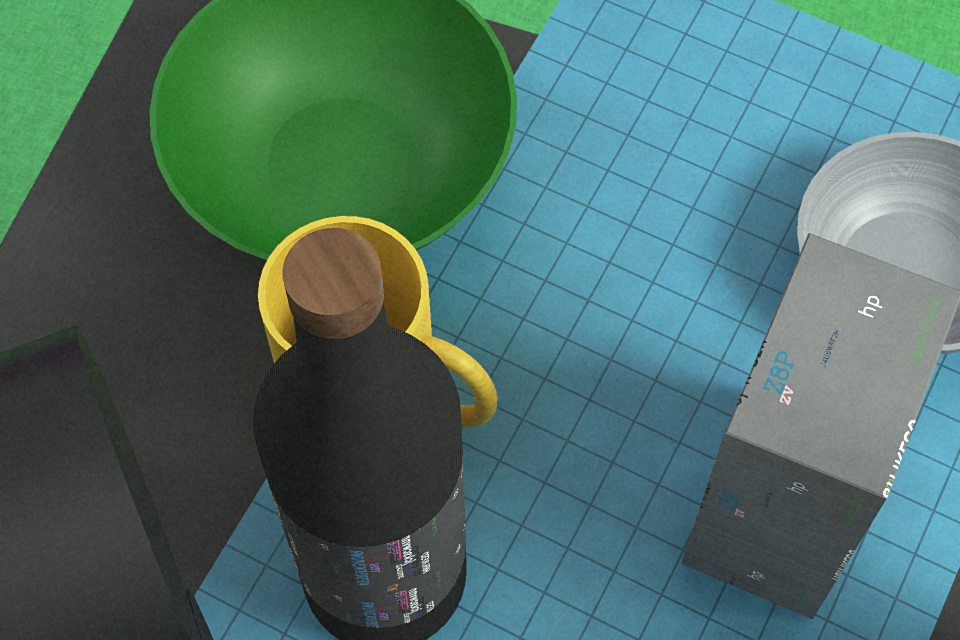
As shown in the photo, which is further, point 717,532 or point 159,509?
point 159,509

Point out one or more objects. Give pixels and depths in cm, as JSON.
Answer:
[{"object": "bottle", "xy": [363, 451], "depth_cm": 59.0}, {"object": "bowl", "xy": [332, 116], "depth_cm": 89.8}]

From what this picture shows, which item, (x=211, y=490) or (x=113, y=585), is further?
(x=211, y=490)

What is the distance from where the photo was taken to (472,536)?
2.630 feet

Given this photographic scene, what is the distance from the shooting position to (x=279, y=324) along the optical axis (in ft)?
2.559

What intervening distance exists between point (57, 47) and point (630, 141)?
3.339 feet

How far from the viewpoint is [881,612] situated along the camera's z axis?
78.5 centimetres

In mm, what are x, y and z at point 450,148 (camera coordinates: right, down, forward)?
(-15, -88, 880)

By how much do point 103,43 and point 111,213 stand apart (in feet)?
3.051

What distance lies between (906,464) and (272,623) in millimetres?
307

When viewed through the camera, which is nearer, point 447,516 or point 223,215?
point 447,516

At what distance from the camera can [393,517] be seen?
620mm

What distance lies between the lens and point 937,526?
0.803 meters

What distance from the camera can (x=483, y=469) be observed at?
81.6 centimetres

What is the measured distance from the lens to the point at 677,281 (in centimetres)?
85.9

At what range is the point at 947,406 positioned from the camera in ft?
2.721

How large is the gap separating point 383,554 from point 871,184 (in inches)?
13.93

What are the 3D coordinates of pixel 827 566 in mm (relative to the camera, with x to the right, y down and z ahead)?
(146, 103, 720)
